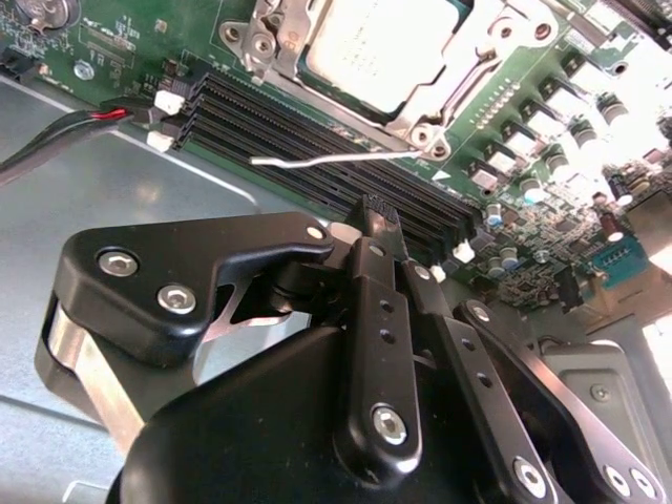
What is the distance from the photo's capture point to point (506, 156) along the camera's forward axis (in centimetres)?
16.7

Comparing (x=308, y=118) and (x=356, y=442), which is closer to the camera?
(x=356, y=442)

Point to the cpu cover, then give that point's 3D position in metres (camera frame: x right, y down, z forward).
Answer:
[264, 36], at (-0.025, -0.076, 0.146)

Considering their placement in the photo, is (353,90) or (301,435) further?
(353,90)

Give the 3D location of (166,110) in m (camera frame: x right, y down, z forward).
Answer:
(-0.065, -0.054, 0.159)

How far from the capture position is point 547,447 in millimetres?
93

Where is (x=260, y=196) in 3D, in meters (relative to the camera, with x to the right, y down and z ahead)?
(-0.036, -0.026, 0.204)

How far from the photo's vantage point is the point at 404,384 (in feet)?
0.246

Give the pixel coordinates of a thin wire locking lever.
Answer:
(336, 160)

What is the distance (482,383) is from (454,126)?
4.51 inches

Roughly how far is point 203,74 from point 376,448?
150 millimetres

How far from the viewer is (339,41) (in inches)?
5.59

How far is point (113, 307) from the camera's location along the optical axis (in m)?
0.070

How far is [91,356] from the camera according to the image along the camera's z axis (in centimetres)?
7.3

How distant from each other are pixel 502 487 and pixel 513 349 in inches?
2.06

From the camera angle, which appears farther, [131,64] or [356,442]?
[131,64]

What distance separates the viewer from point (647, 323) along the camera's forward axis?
0.604 feet

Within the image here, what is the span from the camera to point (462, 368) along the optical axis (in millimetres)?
86
